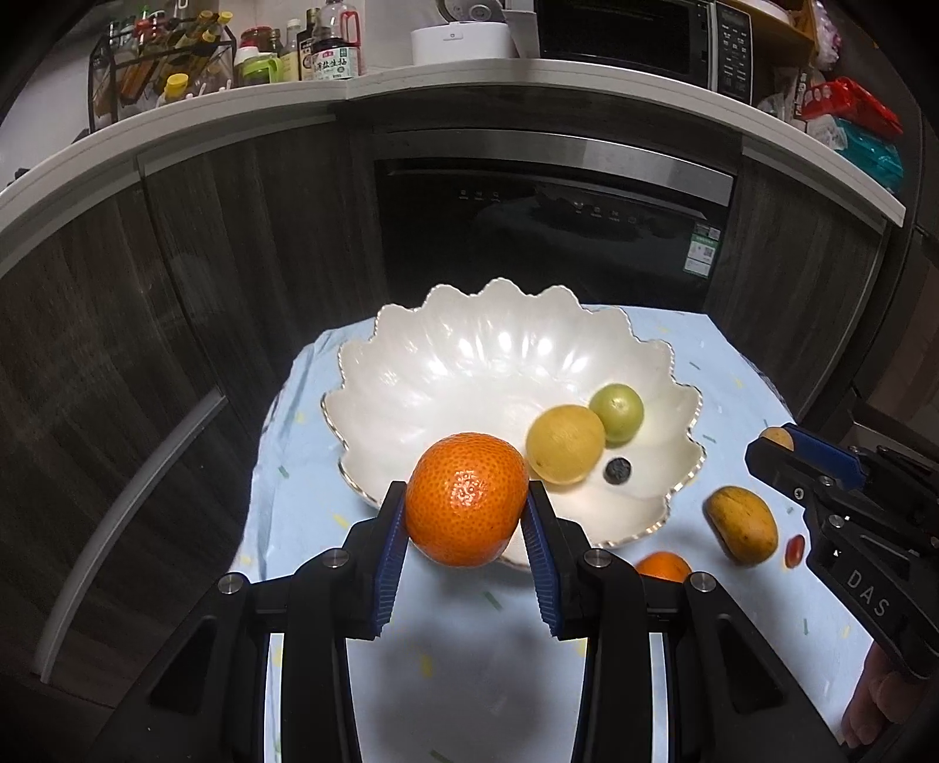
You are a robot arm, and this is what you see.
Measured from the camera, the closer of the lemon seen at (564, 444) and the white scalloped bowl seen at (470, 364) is the lemon.
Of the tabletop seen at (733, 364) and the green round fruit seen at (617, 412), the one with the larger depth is the tabletop.
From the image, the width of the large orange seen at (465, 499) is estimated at 3.4 cm.
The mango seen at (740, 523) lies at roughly 19.7 cm from the camera.
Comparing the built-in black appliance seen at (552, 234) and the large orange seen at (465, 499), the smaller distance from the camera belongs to the large orange.
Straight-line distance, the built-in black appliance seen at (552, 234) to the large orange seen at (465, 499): 52.6 cm.
